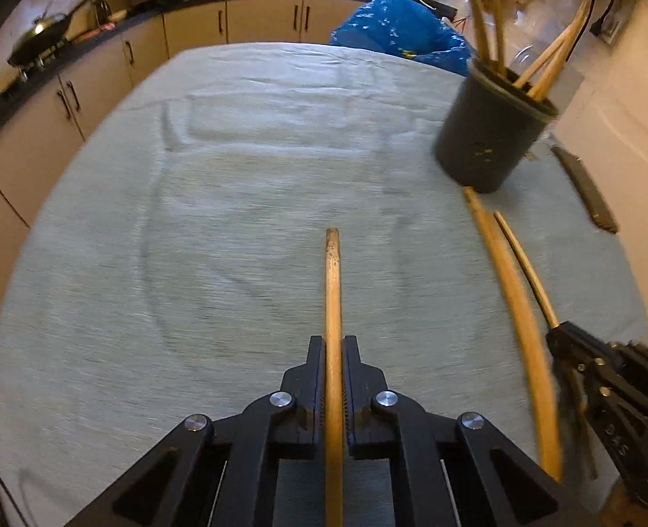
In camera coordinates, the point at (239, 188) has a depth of 176 millimeters.
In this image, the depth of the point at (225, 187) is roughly 175 millimeters.
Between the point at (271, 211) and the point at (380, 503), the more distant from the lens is the point at (271, 211).
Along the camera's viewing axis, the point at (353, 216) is 174 millimeters out.
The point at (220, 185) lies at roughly 176 millimeters from the camera.
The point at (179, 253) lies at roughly 147 millimeters from the camera.
